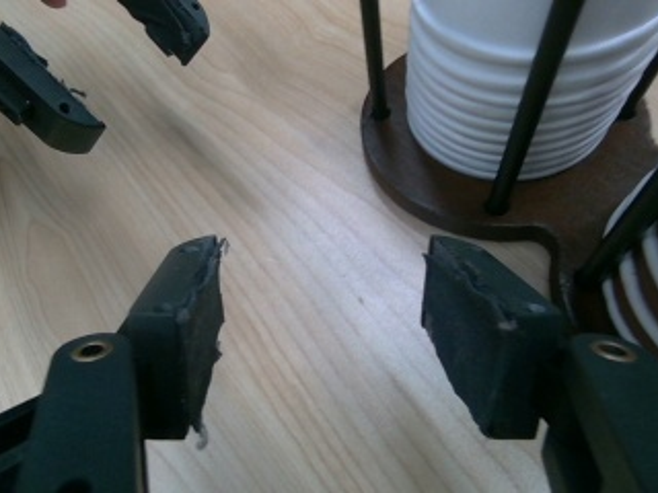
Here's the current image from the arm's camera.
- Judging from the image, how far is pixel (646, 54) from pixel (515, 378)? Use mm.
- About 114 mm.
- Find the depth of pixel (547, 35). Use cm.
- Maybe 10.8 cm.
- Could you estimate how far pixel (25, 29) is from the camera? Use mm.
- Around 296 mm.
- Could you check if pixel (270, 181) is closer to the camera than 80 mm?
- no
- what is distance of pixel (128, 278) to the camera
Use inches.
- About 7.4 in.
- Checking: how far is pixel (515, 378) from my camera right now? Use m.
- I'd estimate 0.074 m.
